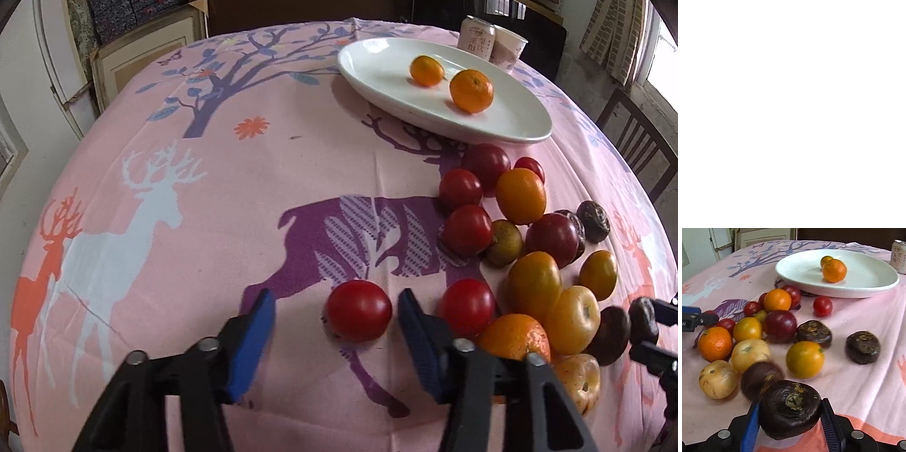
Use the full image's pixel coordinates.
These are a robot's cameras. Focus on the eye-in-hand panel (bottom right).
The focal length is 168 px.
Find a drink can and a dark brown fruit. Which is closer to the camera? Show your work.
Drink can: at (901, 257), depth ≈ 30.1 cm
Dark brown fruit: at (790, 410), depth ≈ 10.8 cm
Compare the depths: 10.8 < 30.1
Closer to the camera: dark brown fruit
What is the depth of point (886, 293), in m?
0.267
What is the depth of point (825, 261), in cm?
27.6
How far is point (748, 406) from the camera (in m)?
0.157
